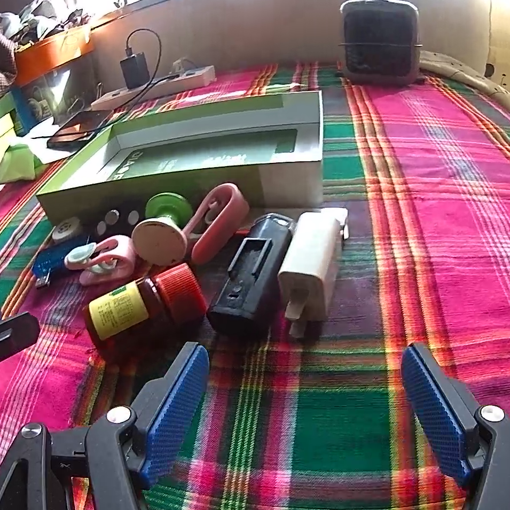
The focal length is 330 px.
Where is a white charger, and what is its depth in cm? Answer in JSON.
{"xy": [311, 263], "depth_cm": 13.5}
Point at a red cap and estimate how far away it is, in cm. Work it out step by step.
Position in the image: (177, 287)
Endpoints: (170, 268), (192, 320)
Apparent size = sqrt((192 - 170)**2 + (320 - 268)**2) = 56 px
True size ~ 2.6 cm
Distance = focal length * true size / apparent size = 330 * 2.6 / 56 = 15.3 cm
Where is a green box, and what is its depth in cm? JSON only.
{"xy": [260, 142], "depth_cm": 28.9}
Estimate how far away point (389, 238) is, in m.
0.188
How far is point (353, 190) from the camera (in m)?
0.225
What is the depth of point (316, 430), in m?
0.116
